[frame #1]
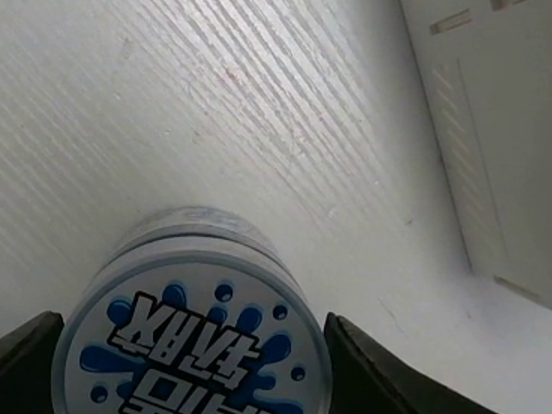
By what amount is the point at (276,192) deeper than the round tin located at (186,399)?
~0.067 m
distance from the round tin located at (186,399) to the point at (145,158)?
~0.087 m
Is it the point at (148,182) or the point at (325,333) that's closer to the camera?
the point at (325,333)
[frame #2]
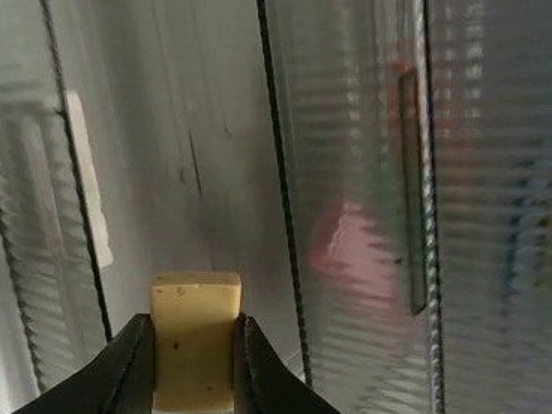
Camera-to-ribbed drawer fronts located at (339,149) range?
~0.185 m
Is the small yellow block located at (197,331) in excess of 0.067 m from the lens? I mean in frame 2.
yes
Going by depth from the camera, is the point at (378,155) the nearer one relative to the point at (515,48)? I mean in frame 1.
no
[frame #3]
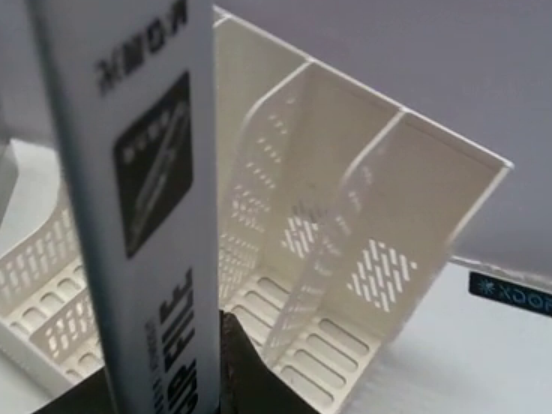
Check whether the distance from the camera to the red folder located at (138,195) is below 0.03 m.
no
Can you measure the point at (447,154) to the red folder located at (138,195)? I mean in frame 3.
~0.403 m
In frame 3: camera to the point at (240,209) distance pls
~0.536 m
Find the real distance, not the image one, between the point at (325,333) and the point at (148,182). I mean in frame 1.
~0.080 m
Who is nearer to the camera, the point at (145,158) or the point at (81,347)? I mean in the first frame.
the point at (81,347)
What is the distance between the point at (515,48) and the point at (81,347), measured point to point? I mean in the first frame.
~0.119 m
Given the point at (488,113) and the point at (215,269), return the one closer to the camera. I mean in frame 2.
the point at (488,113)
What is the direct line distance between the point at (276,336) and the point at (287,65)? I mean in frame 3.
~0.224 m
